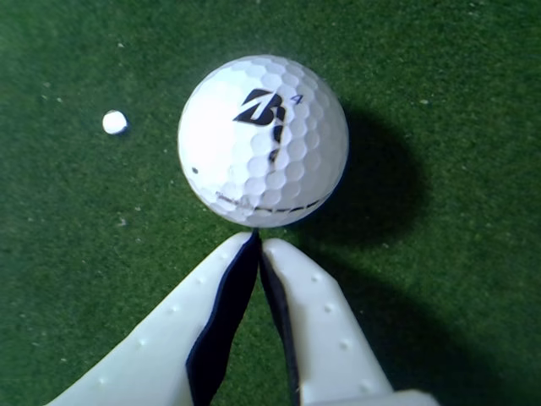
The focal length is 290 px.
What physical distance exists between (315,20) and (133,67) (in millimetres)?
82

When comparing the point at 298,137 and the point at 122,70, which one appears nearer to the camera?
the point at 298,137

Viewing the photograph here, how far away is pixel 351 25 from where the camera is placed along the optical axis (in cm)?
11.9

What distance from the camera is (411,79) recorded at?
0.12m

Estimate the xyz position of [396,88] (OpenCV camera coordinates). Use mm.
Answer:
(60, -54, 118)

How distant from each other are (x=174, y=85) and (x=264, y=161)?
0.237 feet

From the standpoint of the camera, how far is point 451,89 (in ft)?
0.38

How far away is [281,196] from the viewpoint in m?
0.09

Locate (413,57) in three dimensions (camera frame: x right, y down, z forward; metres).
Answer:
(0.066, -0.065, 0.116)

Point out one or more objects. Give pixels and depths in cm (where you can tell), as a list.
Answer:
- ball (262, 141): 8.7 cm
- turf (68, 254)

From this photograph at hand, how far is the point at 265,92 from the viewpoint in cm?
8.7

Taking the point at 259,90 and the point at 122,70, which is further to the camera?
the point at 122,70

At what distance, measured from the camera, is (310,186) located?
3.71 inches

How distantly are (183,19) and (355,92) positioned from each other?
82 mm

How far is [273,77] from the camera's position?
8.9 centimetres

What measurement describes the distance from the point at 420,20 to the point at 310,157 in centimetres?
8.0

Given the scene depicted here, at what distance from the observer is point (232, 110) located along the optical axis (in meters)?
0.09
